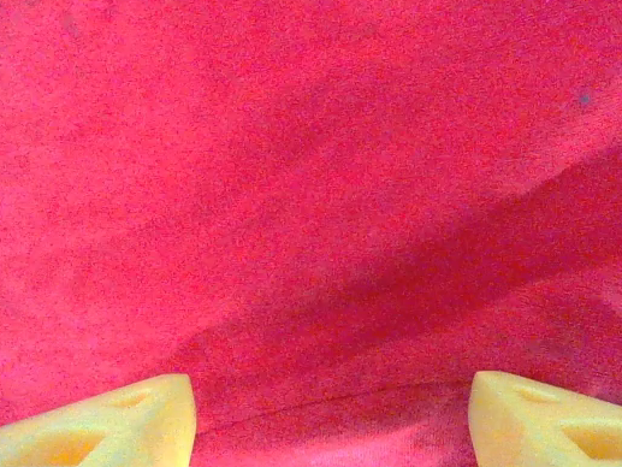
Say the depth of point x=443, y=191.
4.2 inches, roughly.
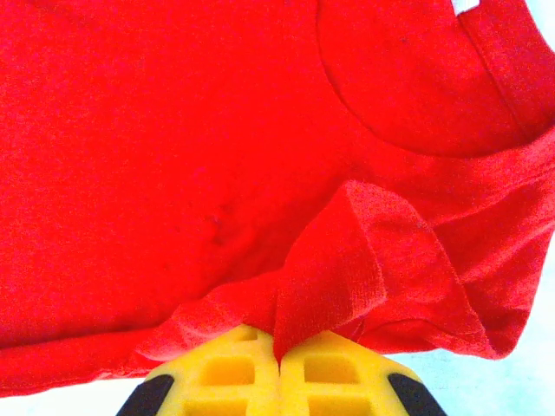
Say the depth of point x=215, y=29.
7.6 inches, roughly.
